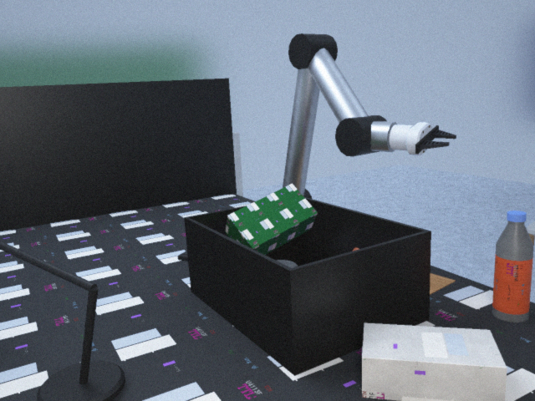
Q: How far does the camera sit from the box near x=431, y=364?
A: 64.6 centimeters
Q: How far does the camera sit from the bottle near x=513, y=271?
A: 84.6 centimeters
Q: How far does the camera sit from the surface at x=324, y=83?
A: 112.2 centimeters
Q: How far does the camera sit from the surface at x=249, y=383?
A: 72.6 centimeters
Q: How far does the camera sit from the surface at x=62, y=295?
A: 109.1 centimeters
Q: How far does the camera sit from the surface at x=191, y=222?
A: 100.6 centimeters
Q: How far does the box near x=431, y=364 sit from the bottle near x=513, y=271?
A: 30.6 centimeters
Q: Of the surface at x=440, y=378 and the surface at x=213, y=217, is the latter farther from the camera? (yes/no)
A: yes
